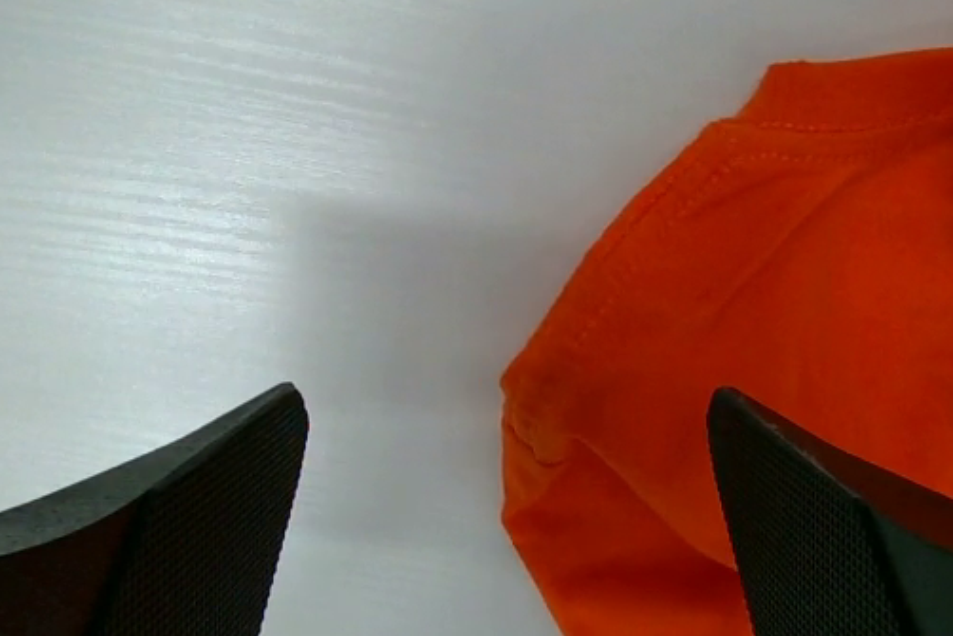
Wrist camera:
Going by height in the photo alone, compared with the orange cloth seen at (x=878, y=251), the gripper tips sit lower.
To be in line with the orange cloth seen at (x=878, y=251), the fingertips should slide 100 millimeters right.
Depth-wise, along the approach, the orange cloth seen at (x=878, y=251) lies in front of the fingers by 59 millimeters.
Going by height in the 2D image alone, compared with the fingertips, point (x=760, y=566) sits lower.
